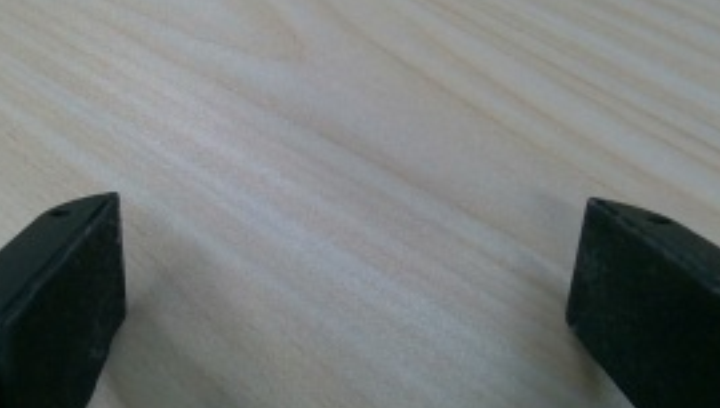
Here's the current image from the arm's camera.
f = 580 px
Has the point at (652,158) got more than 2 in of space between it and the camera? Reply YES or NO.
YES
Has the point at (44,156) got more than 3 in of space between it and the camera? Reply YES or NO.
YES
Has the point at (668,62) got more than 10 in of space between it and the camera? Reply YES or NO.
NO
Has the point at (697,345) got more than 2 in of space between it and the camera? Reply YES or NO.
YES
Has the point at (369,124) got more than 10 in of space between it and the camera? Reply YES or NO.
NO
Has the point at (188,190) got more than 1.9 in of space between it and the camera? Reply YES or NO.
YES
